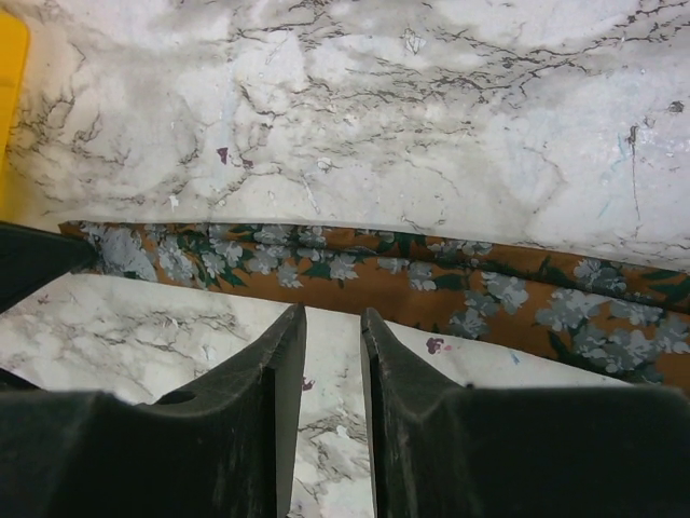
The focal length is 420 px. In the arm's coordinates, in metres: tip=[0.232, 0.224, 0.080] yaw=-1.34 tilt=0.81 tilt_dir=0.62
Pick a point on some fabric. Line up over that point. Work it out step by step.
Fabric: pixel (607, 317)
Where the gripper would land: (378, 289)
Gap right in the image ≈ 0.094 m
Gap up in the image ≈ -0.007 m
Image right, in the arm's axes = (cos(yaw), sin(yaw)) = (cos(-1.34), sin(-1.34)) = (0.229, -0.973)
Image up, in the arm's axes = (-sin(yaw), cos(yaw)) = (0.973, 0.229)
Move = gap right × image right + gap up × image up = 0.094 × (0.229, -0.973) + (-0.007) × (0.973, 0.229) = (0.015, -0.093) m
Target = tip + move = (0.232, 0.224) + (0.015, -0.093) = (0.247, 0.131) m
Length of the move = √(0.015² + (-0.093)²) = 0.094 m
Lined up before moving (within 0.02 m)? 0.094 ≥ 0.02, so no
